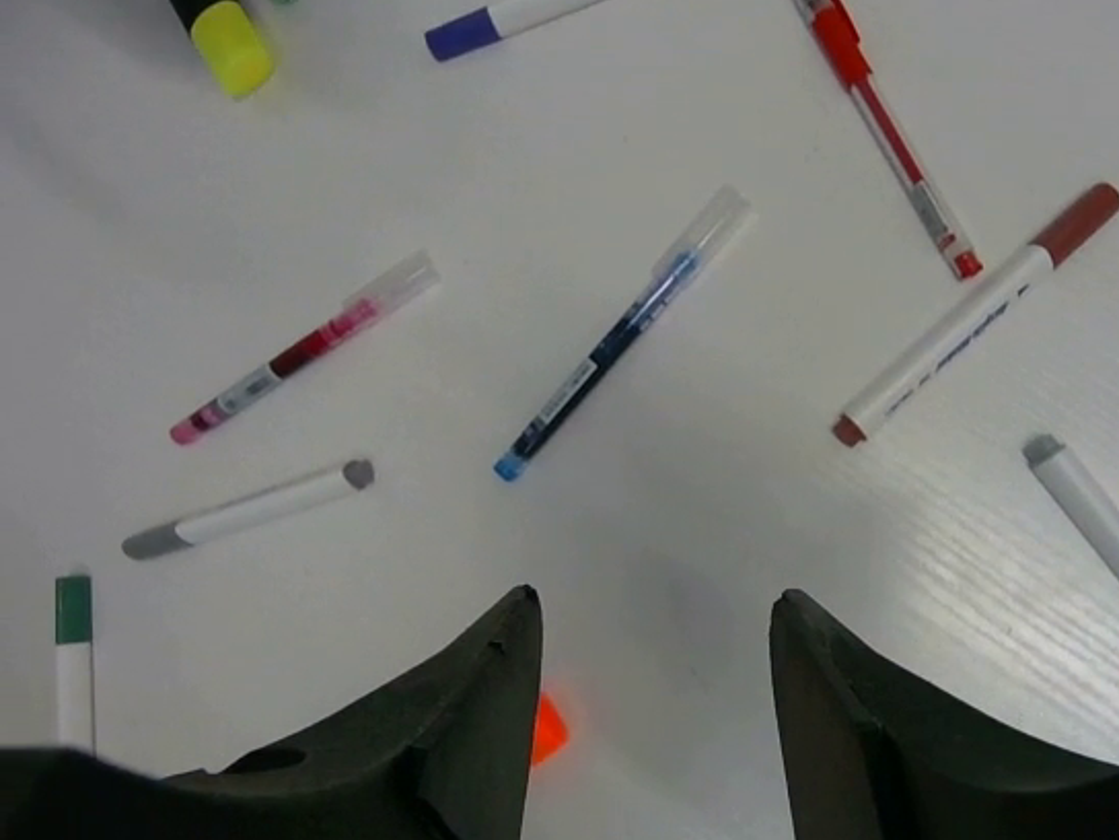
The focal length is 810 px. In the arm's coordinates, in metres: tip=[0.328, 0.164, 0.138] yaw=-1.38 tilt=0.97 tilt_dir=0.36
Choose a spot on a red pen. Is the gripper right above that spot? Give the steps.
Red pen: at (836, 33)
Where the gripper would land: (763, 585)
Offset right in the picture: about 0.033 m
Offset up in the picture: about 0.200 m
Picture right, in the arm's axes = (cos(yaw), sin(yaw)) = (cos(-1.38), sin(-1.38)) = (0.190, -0.982)
Picture up, in the arm's axes = (-sin(yaw), cos(yaw)) = (0.982, 0.190)
Move = offset right * picture right + offset up * picture up = 0.033 * (0.190, -0.982) + 0.200 * (0.982, 0.190) = (0.203, 0.006) m
Target = tip + move = (0.328, 0.164) + (0.203, 0.006) = (0.531, 0.170) m
Length of the move = sqrt(0.203^2 + 0.006^2) = 0.203 m
Lined up (within 0.02 m)? 0.203 >= 0.02, so no
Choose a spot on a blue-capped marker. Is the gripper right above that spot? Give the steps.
Blue-capped marker: at (494, 23)
Where the gripper would land: (763, 585)
Offset right in the picture: about -0.103 m
Offset up in the picture: about 0.229 m
Picture right, in the arm's axes = (cos(yaw), sin(yaw)) = (cos(-1.38), sin(-1.38)) = (0.190, -0.982)
Picture up, in the arm's axes = (-sin(yaw), cos(yaw)) = (0.982, 0.190)
Move = offset right * picture right + offset up * picture up = -0.103 * (0.190, -0.982) + 0.229 * (0.982, 0.190) = (0.205, 0.145) m
Target = tip + move = (0.328, 0.164) + (0.205, 0.145) = (0.533, 0.309) m
Length of the move = sqrt(0.205^2 + 0.145^2) = 0.251 m
Lined up (within 0.02 m)? 0.251 >= 0.02, so no
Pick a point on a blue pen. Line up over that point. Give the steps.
Blue pen: at (723, 219)
Where the gripper would land: (763, 585)
Offset right in the picture: about -0.011 m
Offset up in the picture: about 0.138 m
Picture right, in the arm's axes = (cos(yaw), sin(yaw)) = (cos(-1.38), sin(-1.38)) = (0.190, -0.982)
Picture up, in the arm's axes = (-sin(yaw), cos(yaw)) = (0.982, 0.190)
Move = offset right * picture right + offset up * picture up = -0.011 * (0.190, -0.982) + 0.138 * (0.982, 0.190) = (0.133, 0.037) m
Target = tip + move = (0.328, 0.164) + (0.133, 0.037) = (0.461, 0.201) m
Length of the move = sqrt(0.133^2 + 0.037^2) = 0.138 m
Lined up already (within 0.02 m)? 0.138 >= 0.02, so no
